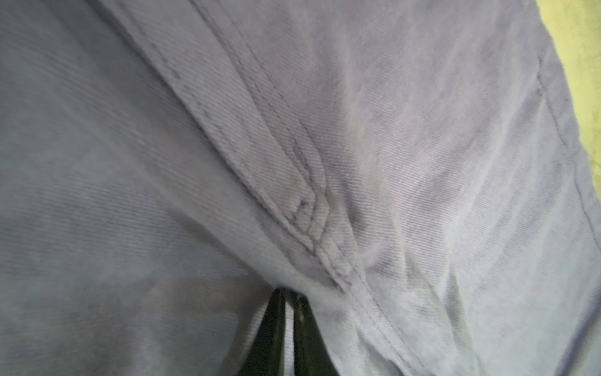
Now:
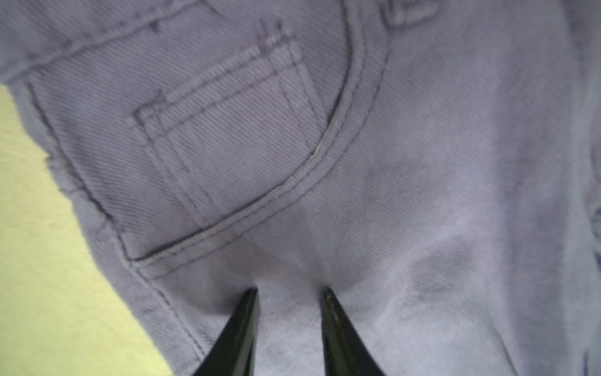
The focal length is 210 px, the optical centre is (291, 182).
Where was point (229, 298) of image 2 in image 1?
moved
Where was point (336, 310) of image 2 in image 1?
on the gripper
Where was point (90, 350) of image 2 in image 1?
out of view
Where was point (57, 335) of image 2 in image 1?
out of view
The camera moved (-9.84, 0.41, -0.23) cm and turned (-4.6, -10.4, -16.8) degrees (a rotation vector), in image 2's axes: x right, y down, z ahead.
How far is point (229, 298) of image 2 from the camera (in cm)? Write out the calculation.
Match in image 1: it moved, so can't triangulate
Depth by eye ≈ 9.1 cm
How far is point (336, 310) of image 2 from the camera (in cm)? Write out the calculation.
Match in image 1: it moves with the camera, so can't triangulate
Depth by eye ≈ 7.8 cm
